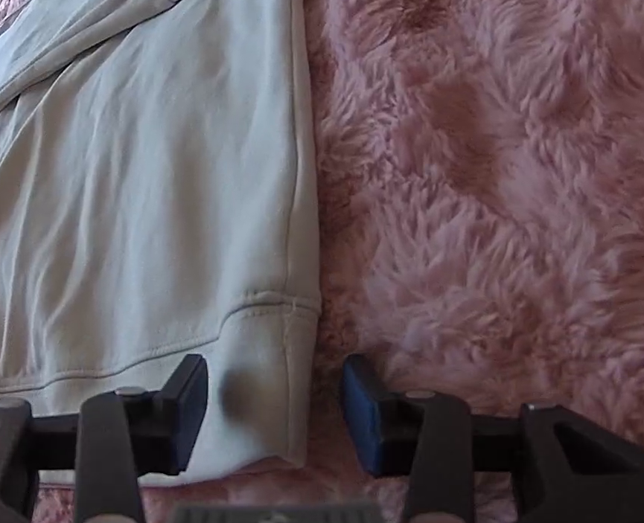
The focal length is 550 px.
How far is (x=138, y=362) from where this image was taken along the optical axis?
210mm

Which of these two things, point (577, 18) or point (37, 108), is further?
point (37, 108)

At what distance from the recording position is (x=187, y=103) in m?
0.262

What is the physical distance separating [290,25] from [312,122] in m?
0.063

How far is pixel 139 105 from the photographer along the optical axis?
11.40 inches

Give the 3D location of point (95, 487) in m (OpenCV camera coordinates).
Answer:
(-0.029, 0.030, 0.064)

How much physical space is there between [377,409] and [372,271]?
74 mm

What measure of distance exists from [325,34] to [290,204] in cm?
9.0

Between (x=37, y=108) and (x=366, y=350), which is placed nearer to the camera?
(x=366, y=350)

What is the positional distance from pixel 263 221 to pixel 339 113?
0.049m

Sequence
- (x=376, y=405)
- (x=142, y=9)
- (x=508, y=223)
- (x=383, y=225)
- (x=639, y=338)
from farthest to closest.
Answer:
(x=142, y=9)
(x=383, y=225)
(x=508, y=223)
(x=639, y=338)
(x=376, y=405)

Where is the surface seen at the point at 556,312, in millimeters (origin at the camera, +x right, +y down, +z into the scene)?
(61, 14, 135)

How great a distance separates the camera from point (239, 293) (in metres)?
0.178

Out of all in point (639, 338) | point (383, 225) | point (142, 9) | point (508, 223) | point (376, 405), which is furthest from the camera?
point (142, 9)

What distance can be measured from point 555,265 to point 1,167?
0.351m

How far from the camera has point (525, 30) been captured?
0.568 ft

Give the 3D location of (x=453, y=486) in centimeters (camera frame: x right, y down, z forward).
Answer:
(1.8, 3.0, 6.8)

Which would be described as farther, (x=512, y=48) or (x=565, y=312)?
(x=512, y=48)

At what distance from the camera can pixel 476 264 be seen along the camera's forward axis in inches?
5.98

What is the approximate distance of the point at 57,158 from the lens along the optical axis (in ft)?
1.038

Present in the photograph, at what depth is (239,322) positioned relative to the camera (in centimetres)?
17.2

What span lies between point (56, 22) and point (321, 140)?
401 mm

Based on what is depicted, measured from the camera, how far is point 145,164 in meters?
0.259
